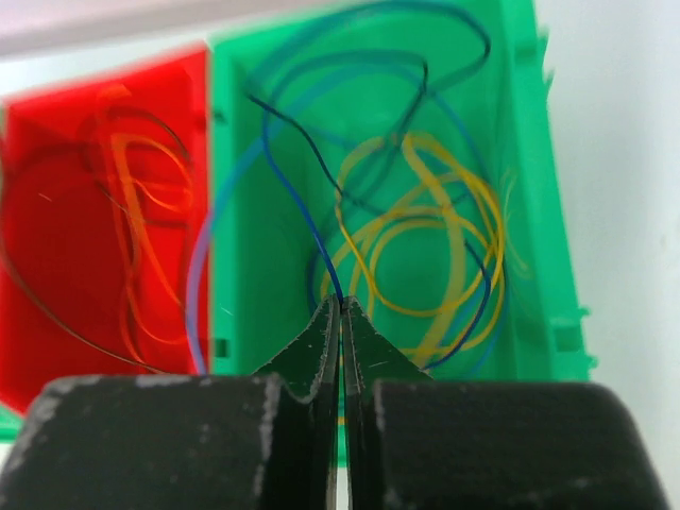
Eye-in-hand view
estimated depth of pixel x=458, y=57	16.0 centimeters
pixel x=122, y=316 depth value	24.7 centimeters
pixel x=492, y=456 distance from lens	3.0 centimeters
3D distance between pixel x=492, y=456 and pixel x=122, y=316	26.1 centimeters
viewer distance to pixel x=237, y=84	16.5 centimeters
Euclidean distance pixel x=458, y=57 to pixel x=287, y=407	15.9 centimeters
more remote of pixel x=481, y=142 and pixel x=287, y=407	pixel x=481, y=142
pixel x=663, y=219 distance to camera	18.0 centimeters
